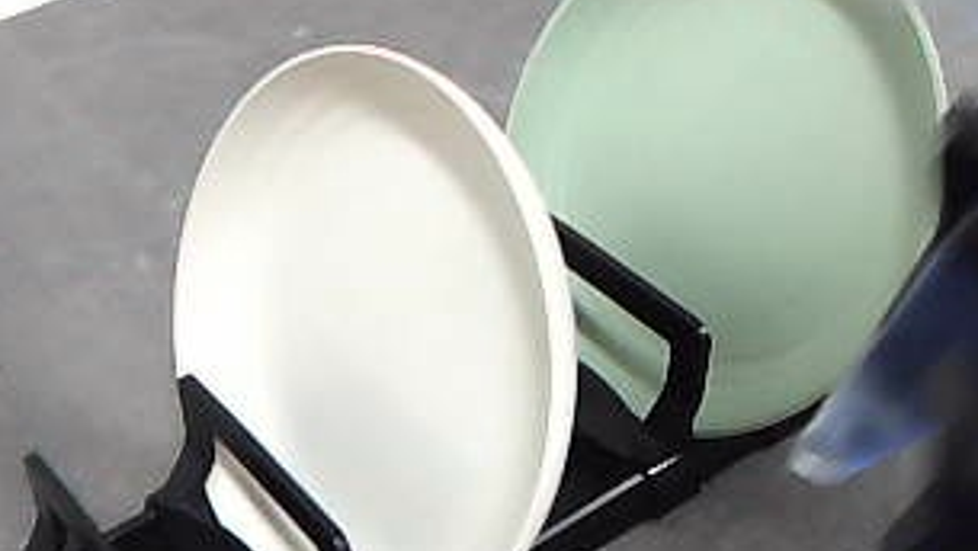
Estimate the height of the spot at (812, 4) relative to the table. Around 14.3 centimetres
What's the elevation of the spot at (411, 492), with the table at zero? Around 6.2 centimetres
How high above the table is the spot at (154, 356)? Around 0.0 centimetres
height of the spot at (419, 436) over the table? Around 7.7 centimetres
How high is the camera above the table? Around 42.1 centimetres
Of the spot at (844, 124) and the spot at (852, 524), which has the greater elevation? The spot at (844, 124)
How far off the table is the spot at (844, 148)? Around 10.8 centimetres
